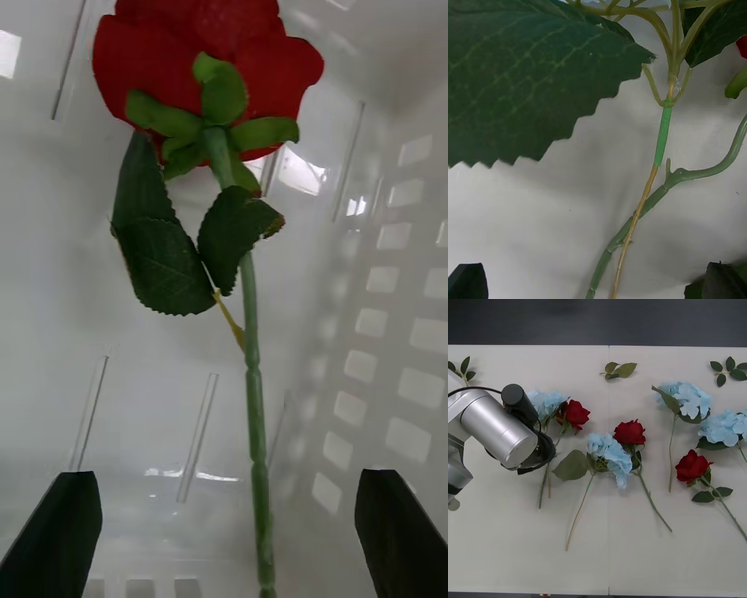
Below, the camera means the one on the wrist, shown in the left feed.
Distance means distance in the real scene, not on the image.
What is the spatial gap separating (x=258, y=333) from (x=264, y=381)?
2.9cm

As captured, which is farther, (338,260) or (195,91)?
(338,260)

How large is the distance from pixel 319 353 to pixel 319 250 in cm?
6.4

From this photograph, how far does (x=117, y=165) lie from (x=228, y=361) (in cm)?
12.2

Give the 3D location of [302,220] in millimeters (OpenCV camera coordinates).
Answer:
(50, -48, 218)

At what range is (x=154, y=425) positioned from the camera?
0.203 meters

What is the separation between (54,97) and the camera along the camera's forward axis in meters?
0.174

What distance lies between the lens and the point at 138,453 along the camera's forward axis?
202 mm

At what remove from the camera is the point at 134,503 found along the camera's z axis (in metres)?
0.203

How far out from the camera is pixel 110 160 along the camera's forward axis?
18.4cm

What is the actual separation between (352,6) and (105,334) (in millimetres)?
212

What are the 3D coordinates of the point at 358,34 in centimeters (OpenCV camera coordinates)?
(7.6, -14.6, 19.8)

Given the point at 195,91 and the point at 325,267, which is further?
the point at 325,267

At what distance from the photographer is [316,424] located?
0.228 m

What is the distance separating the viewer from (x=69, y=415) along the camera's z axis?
0.189 meters

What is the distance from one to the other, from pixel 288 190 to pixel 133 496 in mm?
195

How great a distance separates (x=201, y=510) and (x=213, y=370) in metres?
0.085

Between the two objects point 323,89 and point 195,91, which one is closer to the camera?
point 195,91

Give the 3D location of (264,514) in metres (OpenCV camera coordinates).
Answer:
(0.028, 0.132, 0.224)

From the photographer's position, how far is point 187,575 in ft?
0.681

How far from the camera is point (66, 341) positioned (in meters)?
0.186
